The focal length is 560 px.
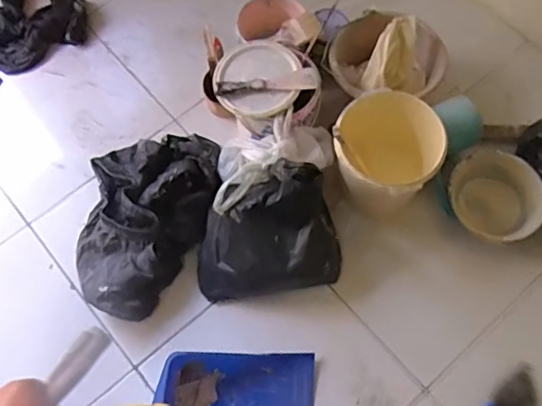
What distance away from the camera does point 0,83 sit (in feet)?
4.406

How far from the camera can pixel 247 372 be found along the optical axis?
1.078 meters

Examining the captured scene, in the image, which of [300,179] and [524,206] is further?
[524,206]

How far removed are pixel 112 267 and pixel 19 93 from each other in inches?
21.12

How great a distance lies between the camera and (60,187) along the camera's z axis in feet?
4.303

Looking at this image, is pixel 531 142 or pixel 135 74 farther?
pixel 135 74

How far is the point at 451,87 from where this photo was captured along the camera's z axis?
129.3 cm

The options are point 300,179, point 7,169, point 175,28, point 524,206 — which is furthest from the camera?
point 175,28

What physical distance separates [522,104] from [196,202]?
0.797m

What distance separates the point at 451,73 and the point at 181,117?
645mm

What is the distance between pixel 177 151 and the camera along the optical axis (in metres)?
1.135

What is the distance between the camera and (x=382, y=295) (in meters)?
1.135

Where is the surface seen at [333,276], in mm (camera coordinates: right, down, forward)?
(128, 149, 1143)

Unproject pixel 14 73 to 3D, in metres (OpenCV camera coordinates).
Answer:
(-0.621, -0.314, 1.362)

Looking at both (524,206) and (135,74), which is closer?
(524,206)

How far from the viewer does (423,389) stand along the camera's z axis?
3.524ft

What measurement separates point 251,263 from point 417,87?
518mm

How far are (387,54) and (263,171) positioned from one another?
14.25 inches

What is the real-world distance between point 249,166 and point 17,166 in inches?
23.20

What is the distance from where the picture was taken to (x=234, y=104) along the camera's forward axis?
1100mm

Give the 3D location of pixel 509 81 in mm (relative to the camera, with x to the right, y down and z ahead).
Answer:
(564, -287, 1328)

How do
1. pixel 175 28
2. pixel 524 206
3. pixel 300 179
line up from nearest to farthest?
pixel 300 179 → pixel 524 206 → pixel 175 28

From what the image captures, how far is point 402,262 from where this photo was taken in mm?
1151
